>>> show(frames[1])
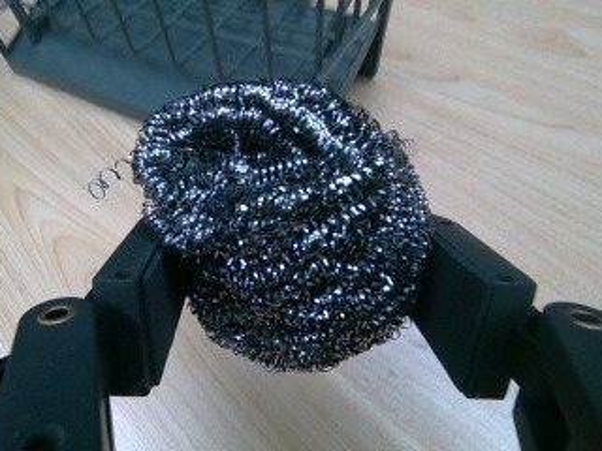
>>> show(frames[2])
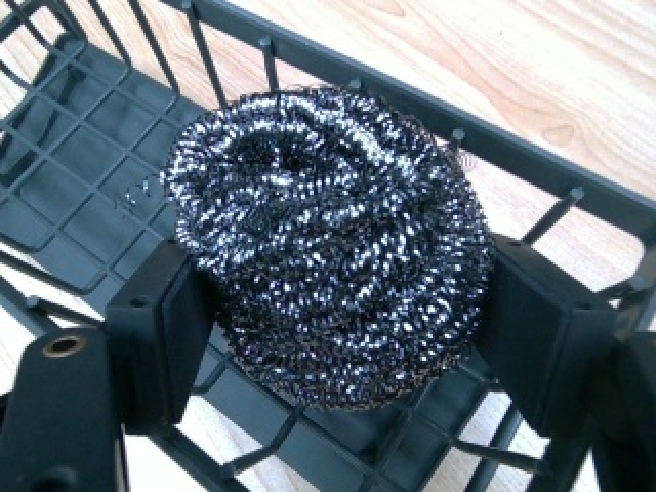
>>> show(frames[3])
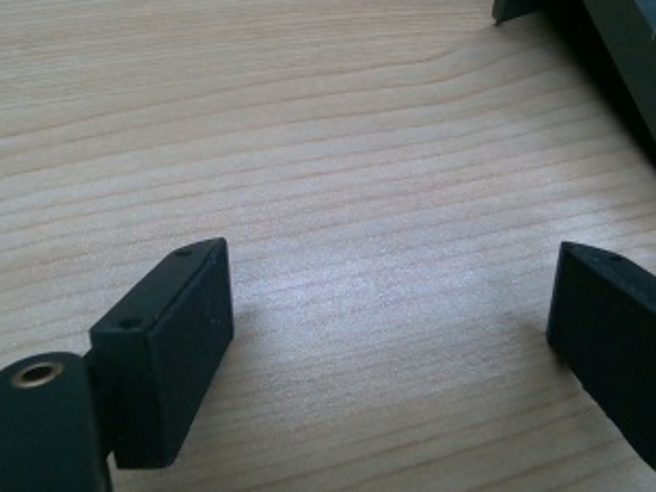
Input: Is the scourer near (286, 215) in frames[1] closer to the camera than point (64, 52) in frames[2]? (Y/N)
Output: Y.
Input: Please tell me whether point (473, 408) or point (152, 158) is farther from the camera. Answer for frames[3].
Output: Point (152, 158).
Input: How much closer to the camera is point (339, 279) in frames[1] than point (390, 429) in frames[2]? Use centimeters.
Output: 7.1 cm.
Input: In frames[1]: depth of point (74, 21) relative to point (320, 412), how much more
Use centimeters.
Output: About 9.5 cm.
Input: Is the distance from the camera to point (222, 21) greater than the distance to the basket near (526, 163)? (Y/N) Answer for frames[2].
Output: Y.
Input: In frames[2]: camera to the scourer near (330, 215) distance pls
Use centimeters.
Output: About 7.5 cm.
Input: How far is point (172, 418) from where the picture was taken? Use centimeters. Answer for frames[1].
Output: About 15.3 cm.
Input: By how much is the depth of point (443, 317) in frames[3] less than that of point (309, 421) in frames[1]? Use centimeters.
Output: 4.3 cm.
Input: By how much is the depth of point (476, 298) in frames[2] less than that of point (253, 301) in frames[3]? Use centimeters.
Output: 3.0 cm.
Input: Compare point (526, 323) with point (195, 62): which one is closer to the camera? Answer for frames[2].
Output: Point (526, 323).
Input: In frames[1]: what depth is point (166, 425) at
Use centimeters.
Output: About 15.1 cm.
